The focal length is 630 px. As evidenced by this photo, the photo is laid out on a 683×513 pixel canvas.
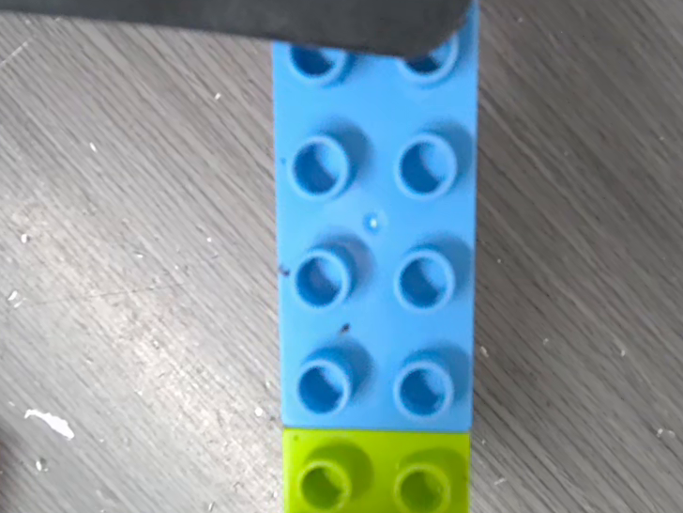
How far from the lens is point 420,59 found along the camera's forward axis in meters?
0.090

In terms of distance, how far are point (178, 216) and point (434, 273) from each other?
11.2 centimetres

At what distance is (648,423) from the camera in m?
0.168

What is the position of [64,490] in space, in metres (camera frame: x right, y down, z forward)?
(-0.085, 0.068, 0.204)

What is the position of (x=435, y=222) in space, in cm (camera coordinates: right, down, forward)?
(1.4, -0.5, 9.1)

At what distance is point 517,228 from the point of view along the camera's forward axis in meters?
0.169

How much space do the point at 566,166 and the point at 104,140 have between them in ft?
0.424

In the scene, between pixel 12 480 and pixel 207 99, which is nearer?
pixel 207 99

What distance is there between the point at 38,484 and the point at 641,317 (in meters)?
0.187

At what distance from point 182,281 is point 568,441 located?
11.9 cm

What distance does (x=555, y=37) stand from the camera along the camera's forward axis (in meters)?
0.161

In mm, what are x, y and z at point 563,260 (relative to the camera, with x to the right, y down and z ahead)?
(61, 1, 167)

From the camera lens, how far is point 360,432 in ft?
0.315

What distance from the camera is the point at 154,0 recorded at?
3.13 inches

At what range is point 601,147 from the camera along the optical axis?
0.531 feet

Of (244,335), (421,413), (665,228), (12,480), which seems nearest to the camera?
(421,413)

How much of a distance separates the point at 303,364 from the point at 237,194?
0.096 m

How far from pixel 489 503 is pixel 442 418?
10.0 cm

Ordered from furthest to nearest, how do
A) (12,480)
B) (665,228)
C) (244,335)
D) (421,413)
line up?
1. (12,480)
2. (244,335)
3. (665,228)
4. (421,413)

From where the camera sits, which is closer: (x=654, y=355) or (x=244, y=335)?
(x=654, y=355)

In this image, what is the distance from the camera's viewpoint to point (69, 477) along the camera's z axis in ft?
0.666

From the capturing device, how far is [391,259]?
0.093m
